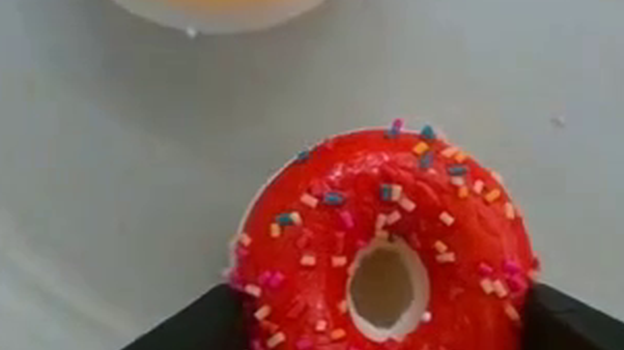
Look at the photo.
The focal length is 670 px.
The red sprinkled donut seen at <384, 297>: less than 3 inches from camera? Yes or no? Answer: no
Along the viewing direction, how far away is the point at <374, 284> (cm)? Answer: 10.8
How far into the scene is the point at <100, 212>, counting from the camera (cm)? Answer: 10.9
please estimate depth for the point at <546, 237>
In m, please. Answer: 0.116
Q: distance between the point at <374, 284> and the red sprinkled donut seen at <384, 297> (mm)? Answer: 3
